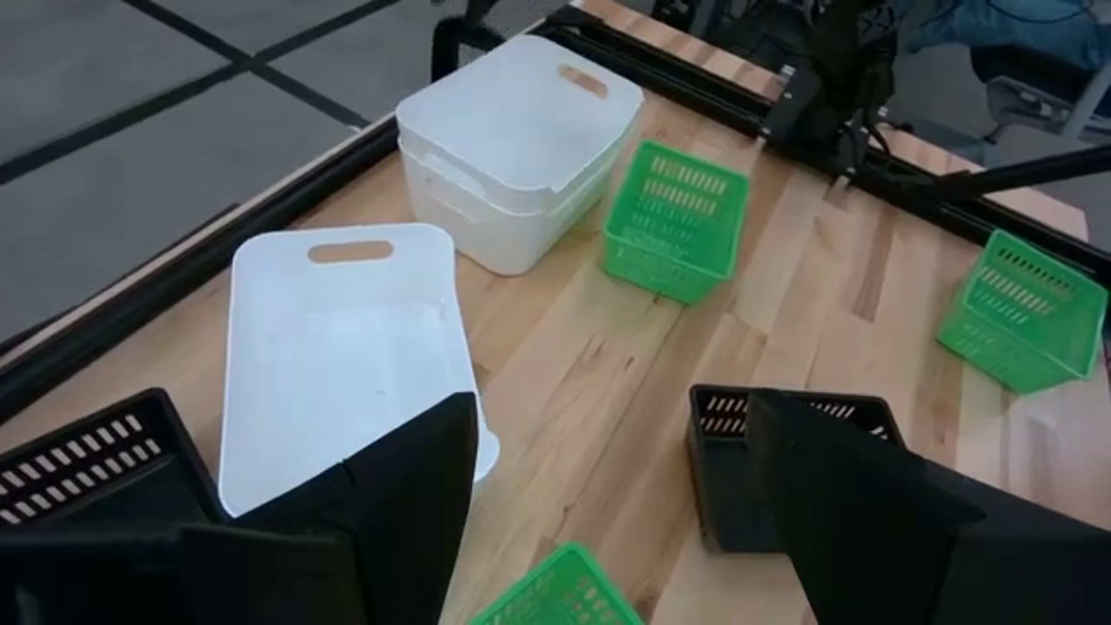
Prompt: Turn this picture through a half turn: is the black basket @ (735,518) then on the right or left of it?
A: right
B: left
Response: B: left

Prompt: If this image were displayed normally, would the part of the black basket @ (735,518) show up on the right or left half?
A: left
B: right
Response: B: right

